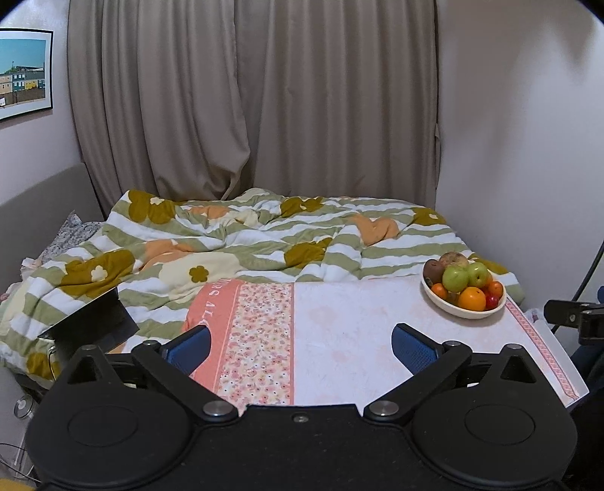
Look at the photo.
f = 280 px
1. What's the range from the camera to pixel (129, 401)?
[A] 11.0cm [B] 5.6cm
B
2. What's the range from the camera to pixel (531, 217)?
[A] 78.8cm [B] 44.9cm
A
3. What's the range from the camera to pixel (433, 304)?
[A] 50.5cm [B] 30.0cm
A
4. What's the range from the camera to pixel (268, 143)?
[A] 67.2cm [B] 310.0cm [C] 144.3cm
C
